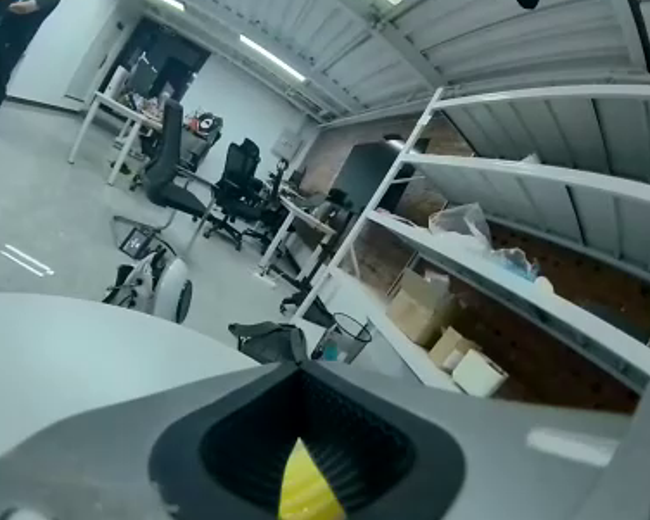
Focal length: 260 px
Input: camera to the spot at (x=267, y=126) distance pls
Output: 418.9 centimeters.
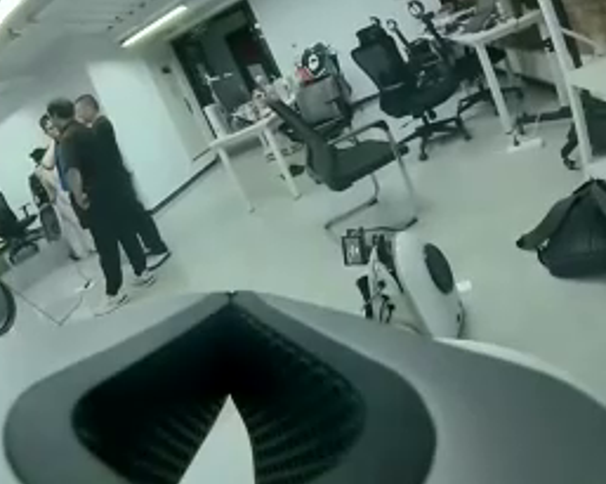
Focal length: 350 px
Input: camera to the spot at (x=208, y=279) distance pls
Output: 241.4 centimeters.
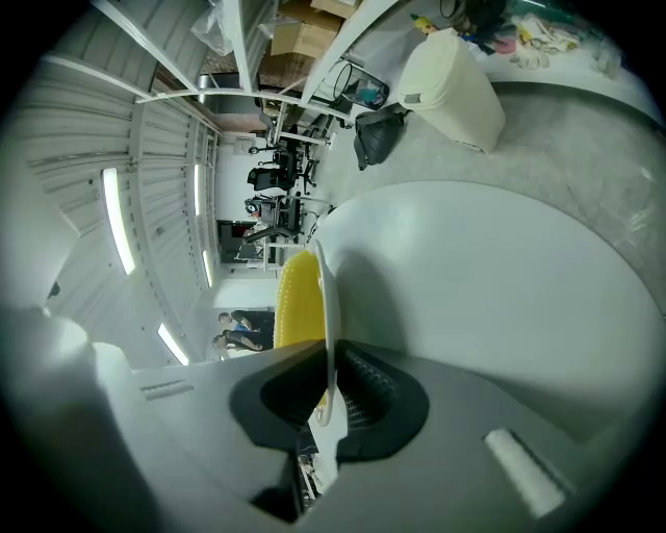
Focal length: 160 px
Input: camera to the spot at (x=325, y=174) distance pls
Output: 188.9 centimeters.
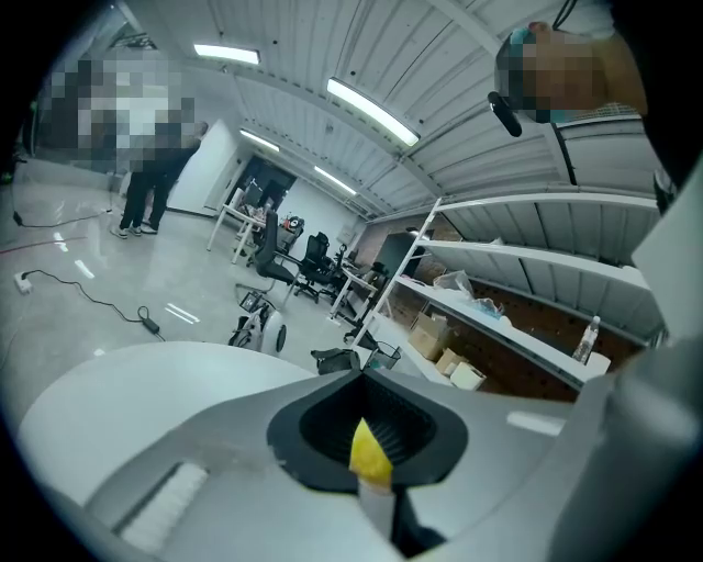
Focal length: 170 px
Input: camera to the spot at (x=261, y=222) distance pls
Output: 258.7 centimeters.
